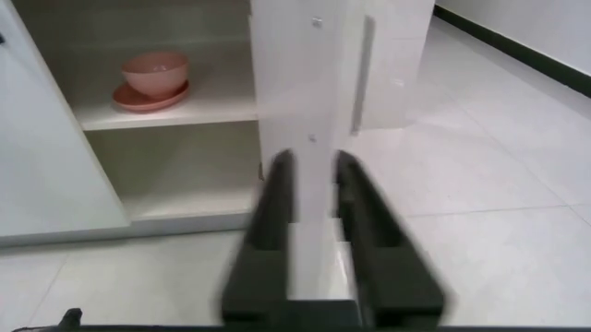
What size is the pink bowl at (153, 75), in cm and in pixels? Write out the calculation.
Actual span: about 12.0 cm
Endpoints: (124, 75), (186, 75)
Apparent span = 186 - 124 = 62 px
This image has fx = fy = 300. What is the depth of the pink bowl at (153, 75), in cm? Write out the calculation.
Distance = focal length * actual span / apparent span = 300 * 12.0 / 62 = 58.1 cm
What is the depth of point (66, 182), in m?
0.650
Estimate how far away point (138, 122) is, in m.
0.591
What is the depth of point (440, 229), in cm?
84.7
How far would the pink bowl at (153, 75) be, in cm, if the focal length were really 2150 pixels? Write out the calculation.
Distance = focal length * actual span / apparent span = 2150 * 12.0 / 62 = 416.1 cm
